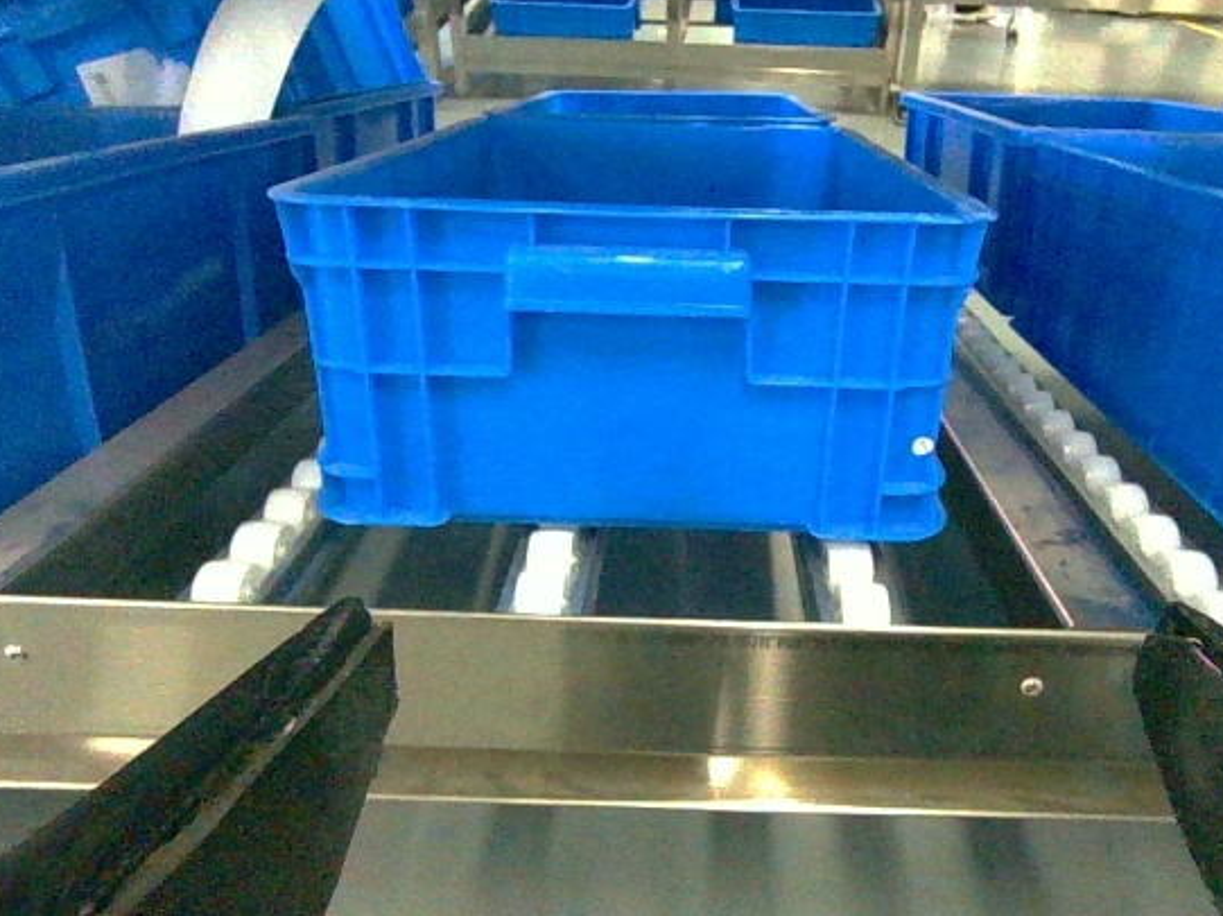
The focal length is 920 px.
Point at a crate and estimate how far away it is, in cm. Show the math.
Position in the image: (699, 338)
Opposite edges: (307, 315), (953, 333)
Span in pixels = sqrt((953 - 307)^2 + (333 - 315)^2) = 646 px
Actual span: about 29.0 cm
Depth = focal length * actual span / span in pixels = 920 * 29.0 / 646 = 41.3 cm
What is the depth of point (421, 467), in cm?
43.3
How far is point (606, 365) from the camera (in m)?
0.412
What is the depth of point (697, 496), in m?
0.441
